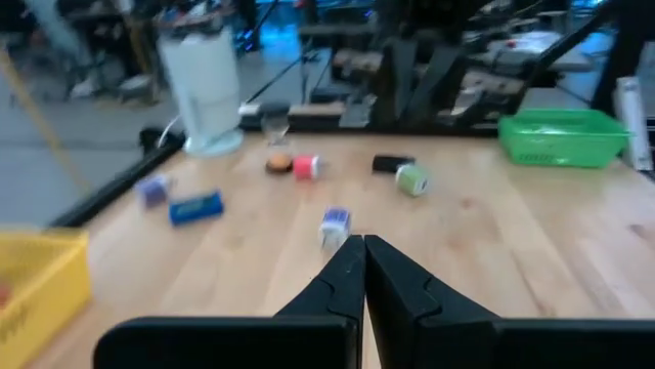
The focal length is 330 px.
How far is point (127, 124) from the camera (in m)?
3.123
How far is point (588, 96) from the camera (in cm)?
57.8
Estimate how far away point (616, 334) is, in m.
0.034
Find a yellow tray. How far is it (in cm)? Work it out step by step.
Pixel: (39, 252)
Endpoints: (45, 232), (45, 342)
Size in pixels = 342 − 232 = 110 px
Physical size ≈ 9.3 cm
Distance = focal length × physical size / size in pixels = 330 × 9.3 / 110 = 27.9 cm
